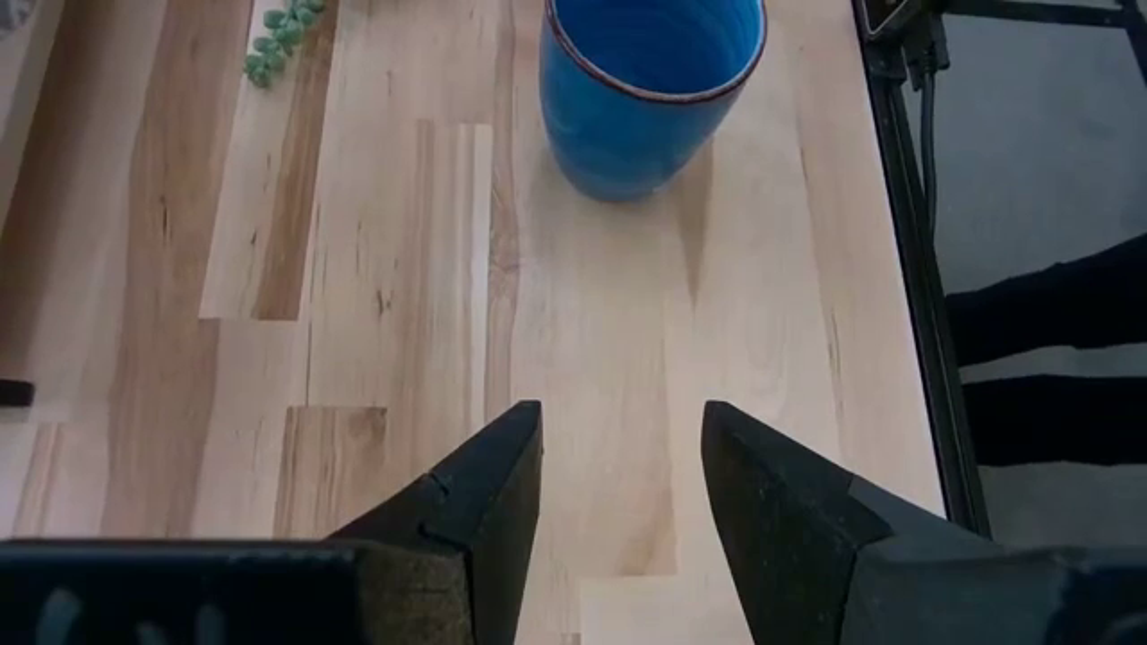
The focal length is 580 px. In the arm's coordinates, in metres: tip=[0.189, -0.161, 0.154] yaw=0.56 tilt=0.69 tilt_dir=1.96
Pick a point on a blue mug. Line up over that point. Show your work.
Blue mug: pixel (647, 60)
Where the gripper would land: (550, 486)
Offset right in the image ≈ 0.039 m
Offset up in the image ≈ 0.194 m
Image right, in the arm's axes = (cos(yaw), sin(yaw)) = (cos(0.56), sin(0.56)) = (0.847, 0.531)
Image up, in the arm's axes = (-sin(yaw), cos(yaw)) = (-0.531, 0.847)
Move = offset right × image right + offset up × image up = 0.039 × (0.847, 0.531) + 0.194 × (-0.531, 0.847) = (-0.070, 0.185) m
Goal = tip + move = (0.189, -0.161) + (-0.070, 0.185) = (0.119, 0.024) m
Length of the move = √((-0.070)² + 0.185²) = 0.198 m
Lined up before moving (within 0.02 m)? 0.198 ≥ 0.02, so no
